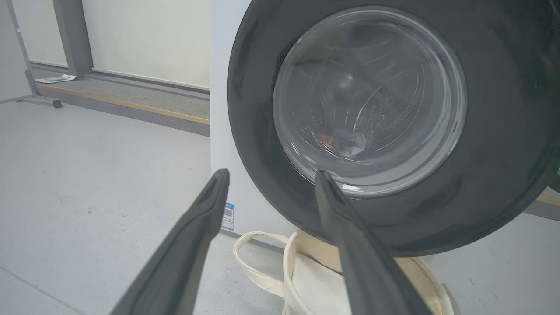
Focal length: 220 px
How far is pixel <300, 88> from me, looking through this camera in inches? No need to be exact. Spell it out. Answer: Seventeen inches.
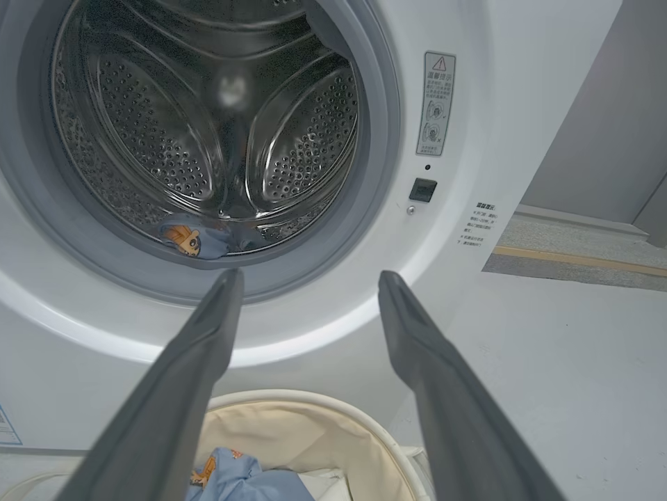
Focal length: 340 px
How far is pixel <590, 118> from me, looking through this camera in inches? No need to be exact. Spell it out. Answer: Forty-four inches.
